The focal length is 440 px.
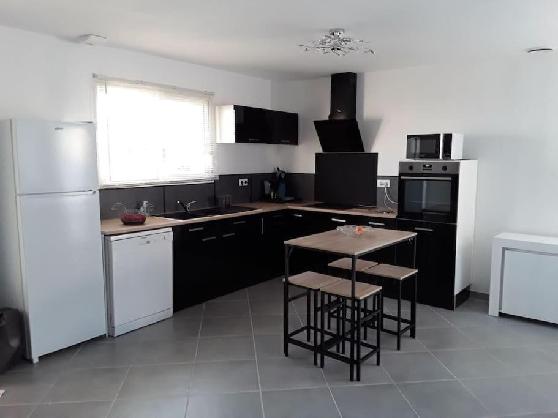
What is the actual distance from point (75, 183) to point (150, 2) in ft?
4.78

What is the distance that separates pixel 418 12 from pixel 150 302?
10.4ft

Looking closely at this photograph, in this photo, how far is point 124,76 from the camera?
4207mm

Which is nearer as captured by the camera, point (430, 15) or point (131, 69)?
point (430, 15)

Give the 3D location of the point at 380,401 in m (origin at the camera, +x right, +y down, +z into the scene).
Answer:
(0.64, 1.21, 2.73)

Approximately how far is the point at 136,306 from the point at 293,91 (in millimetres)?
3546

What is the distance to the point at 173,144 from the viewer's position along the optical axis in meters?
4.72

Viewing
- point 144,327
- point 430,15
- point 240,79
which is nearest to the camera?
point 430,15

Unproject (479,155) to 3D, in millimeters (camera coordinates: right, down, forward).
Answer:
(2118, -568, 4598)

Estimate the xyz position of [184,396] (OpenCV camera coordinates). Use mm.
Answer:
(-603, 1203, 2789)

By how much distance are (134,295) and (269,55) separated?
263 cm

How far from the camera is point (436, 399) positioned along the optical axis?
275cm

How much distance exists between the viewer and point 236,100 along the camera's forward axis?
545 cm

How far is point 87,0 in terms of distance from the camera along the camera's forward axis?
2.78 metres

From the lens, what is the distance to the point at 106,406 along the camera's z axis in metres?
2.67

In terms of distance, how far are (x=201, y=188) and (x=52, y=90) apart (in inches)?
73.0

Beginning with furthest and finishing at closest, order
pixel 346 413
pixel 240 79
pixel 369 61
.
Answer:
1. pixel 240 79
2. pixel 369 61
3. pixel 346 413

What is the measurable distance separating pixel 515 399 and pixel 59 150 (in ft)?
11.7

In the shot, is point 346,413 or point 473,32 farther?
point 473,32

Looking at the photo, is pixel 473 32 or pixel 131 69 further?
pixel 131 69

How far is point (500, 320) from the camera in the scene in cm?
410

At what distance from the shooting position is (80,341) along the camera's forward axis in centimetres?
348

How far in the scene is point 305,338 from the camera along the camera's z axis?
3.66m
